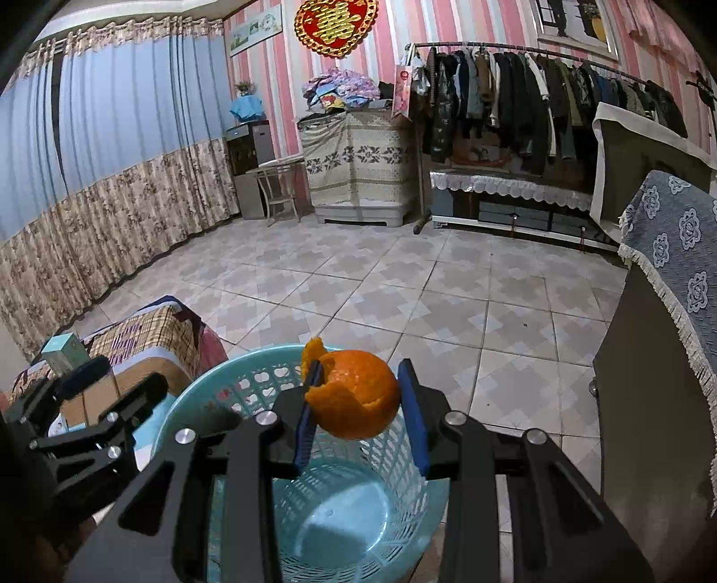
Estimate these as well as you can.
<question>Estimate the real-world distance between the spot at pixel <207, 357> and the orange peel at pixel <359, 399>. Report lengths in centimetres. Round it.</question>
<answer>~53cm</answer>
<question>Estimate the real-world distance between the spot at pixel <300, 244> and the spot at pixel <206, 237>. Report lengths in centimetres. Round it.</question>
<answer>~125cm</answer>
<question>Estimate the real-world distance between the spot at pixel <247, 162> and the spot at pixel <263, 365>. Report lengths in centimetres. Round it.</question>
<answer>~278cm</answer>
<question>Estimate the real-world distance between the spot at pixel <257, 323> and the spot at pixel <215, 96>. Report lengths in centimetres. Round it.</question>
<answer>~269cm</answer>
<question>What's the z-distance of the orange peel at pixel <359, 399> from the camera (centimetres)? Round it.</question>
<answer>~10cm</answer>
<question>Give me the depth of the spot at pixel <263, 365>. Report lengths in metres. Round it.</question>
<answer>~0.27m</answer>
